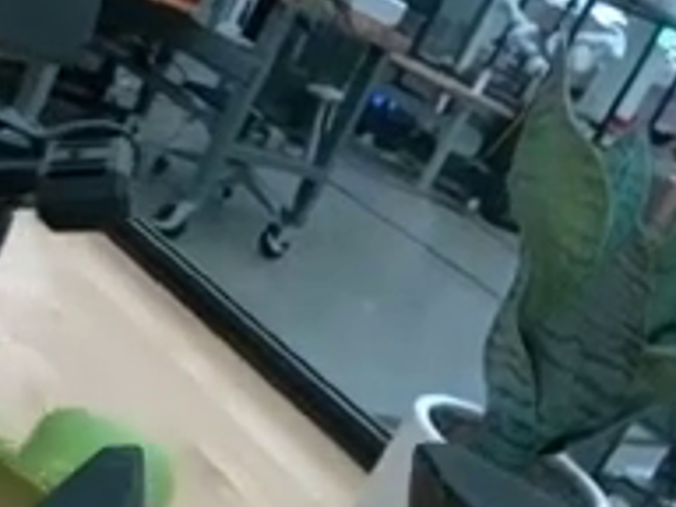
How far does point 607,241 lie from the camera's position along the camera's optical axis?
459mm

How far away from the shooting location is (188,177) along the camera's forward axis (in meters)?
4.450

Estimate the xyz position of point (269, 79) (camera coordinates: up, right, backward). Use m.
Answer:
(0.614, -0.257, -4.072)

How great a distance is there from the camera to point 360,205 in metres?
5.378

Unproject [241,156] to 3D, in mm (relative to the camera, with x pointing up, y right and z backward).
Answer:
(367, -383, -4360)

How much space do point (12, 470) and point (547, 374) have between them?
219 mm

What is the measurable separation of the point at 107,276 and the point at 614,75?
16.950 feet

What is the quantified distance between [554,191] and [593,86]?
5324mm

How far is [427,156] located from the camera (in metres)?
5.687

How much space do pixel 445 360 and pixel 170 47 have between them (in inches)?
59.51

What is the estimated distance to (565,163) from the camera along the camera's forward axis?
461mm

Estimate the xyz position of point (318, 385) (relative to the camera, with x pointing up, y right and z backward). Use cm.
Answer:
(-7.6, -1.3, -66.1)

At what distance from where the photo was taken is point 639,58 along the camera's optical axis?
5567mm

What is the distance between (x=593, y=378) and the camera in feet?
1.553

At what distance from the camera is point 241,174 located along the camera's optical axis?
4.638 m

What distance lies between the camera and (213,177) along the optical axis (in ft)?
14.102
